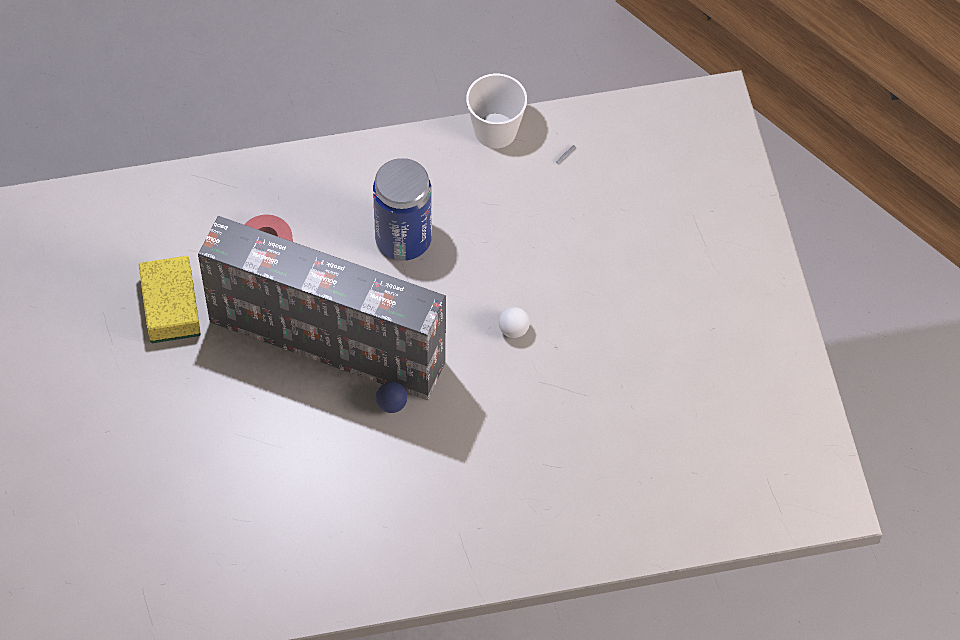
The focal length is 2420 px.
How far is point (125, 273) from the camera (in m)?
3.154
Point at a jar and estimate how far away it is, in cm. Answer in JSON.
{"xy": [402, 209], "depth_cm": 305.8}
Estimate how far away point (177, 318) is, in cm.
307.8
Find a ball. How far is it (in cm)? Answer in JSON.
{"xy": [514, 322], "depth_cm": 308.4}
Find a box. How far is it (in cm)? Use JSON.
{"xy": [323, 307], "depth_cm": 296.1}
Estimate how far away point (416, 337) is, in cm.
293.4
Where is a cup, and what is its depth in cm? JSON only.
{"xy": [496, 109], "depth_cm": 327.1}
